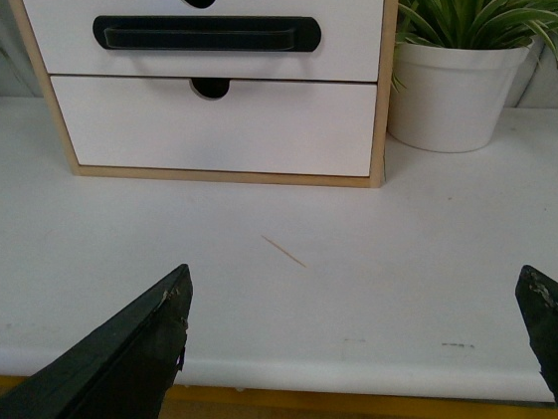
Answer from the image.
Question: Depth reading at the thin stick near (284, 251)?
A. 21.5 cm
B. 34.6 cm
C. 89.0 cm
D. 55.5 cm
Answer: B

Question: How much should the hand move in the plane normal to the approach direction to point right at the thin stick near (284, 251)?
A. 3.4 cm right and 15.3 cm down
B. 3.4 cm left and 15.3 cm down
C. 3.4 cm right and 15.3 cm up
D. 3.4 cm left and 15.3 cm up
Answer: B

